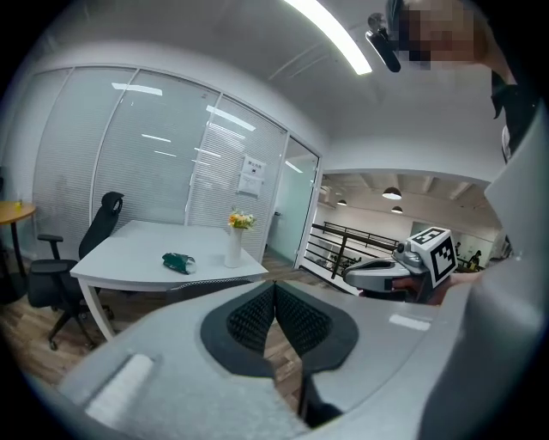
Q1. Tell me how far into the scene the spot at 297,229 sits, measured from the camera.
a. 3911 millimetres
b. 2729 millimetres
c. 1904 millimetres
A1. b. 2729 millimetres

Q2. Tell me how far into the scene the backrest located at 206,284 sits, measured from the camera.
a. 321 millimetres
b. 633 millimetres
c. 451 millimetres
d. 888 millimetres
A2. c. 451 millimetres

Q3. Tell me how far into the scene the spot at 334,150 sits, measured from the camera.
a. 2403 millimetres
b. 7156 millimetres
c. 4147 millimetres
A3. a. 2403 millimetres

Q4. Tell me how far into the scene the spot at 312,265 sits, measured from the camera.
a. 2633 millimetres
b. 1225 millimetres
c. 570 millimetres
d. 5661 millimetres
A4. a. 2633 millimetres

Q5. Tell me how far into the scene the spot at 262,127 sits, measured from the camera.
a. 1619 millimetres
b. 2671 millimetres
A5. a. 1619 millimetres

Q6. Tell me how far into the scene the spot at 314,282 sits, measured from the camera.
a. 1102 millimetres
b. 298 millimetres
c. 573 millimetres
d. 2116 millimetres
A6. d. 2116 millimetres

